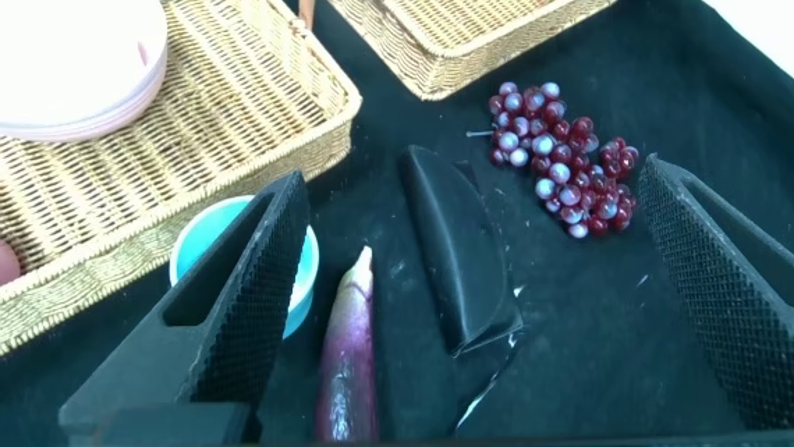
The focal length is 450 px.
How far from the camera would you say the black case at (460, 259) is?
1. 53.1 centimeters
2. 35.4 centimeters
2
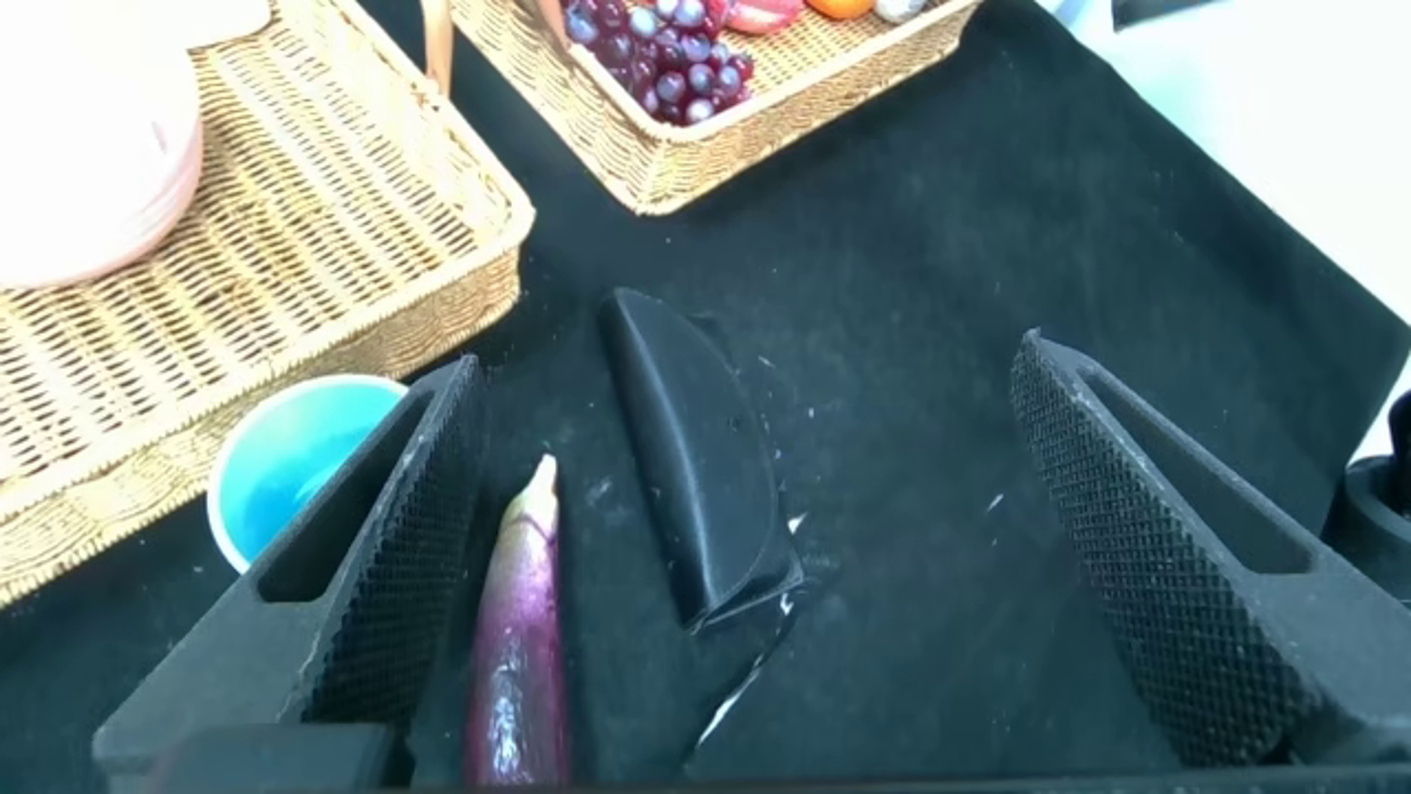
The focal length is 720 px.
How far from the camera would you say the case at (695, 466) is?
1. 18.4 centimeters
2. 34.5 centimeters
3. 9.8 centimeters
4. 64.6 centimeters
2
